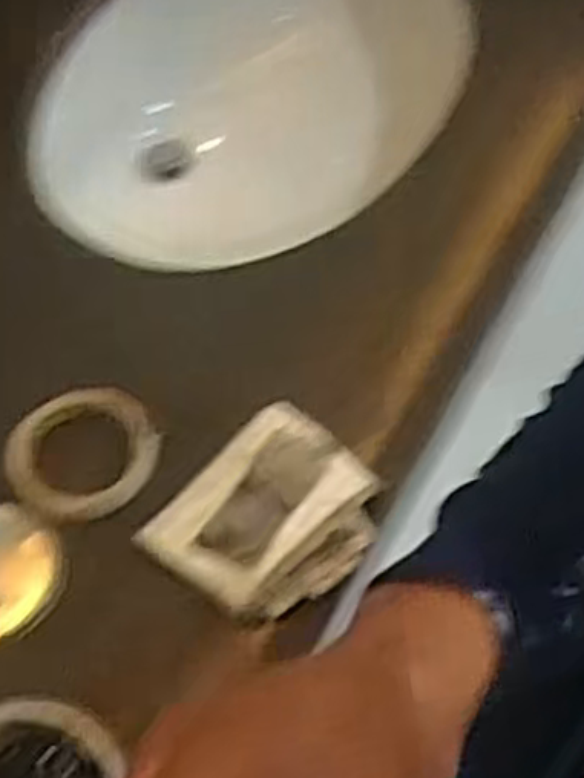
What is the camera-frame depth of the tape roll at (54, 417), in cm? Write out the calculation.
Edge pixels: (2, 453), (160, 453)
Actual size across the line of sight ≈ 10.6 cm
Size in the image = 160 − 2 = 158 px
Focal length ≈ 1100 px
Distance = focal length × actual size / size in the image = 1100 × 10.6 / 158 = 73.8 cm
